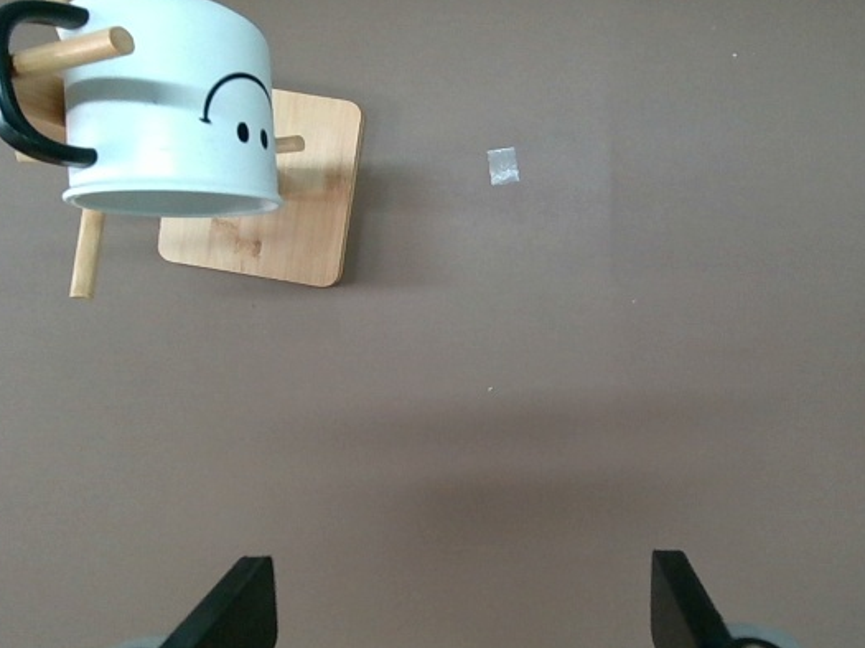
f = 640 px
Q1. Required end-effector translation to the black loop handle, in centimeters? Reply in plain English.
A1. Looks like 17.1 cm to the left, 13.9 cm up and 7.5 cm forward.

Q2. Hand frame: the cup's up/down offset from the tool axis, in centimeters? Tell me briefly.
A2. About 13.2 cm up.

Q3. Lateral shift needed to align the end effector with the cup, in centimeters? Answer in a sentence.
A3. My estimate is 12.7 cm to the left.

